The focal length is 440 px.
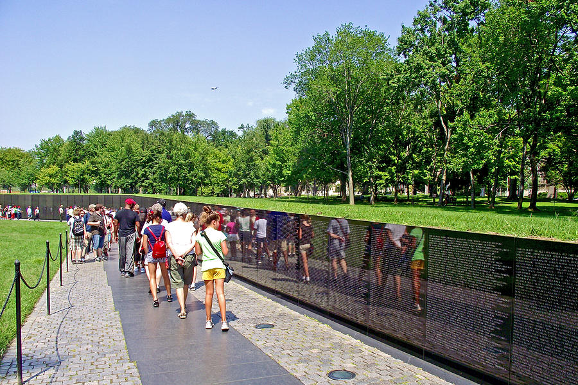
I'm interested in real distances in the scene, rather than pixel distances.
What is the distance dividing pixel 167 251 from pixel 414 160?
41676 millimetres

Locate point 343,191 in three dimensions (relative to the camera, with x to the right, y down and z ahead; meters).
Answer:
(7.37, -0.09, 59.16)

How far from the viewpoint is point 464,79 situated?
125 ft

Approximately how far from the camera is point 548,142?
37.2 m

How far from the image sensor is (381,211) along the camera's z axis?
9.20 m

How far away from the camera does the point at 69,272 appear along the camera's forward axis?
14.3m

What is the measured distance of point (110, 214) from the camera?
882 inches

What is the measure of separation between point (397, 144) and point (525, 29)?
20444 mm

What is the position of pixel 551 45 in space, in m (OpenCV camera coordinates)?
(17.43, -9.70, 29.22)

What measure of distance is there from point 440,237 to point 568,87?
27.1m

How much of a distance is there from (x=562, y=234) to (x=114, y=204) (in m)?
51.4

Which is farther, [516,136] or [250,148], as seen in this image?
[250,148]

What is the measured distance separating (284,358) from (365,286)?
6.00 feet

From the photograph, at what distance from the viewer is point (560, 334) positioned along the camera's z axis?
436cm

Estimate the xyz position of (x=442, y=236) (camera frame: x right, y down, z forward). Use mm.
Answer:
(2049, 590, 5875)

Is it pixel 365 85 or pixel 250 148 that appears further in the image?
pixel 250 148

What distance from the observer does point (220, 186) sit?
78.9 meters

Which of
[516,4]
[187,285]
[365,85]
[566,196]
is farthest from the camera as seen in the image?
[566,196]

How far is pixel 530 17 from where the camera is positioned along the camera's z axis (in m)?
29.0

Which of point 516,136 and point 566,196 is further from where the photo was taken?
point 566,196

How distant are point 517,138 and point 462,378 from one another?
109 ft

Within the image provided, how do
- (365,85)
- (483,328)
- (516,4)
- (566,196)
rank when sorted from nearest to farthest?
(483,328) → (516,4) → (365,85) → (566,196)

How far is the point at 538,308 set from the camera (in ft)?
15.1
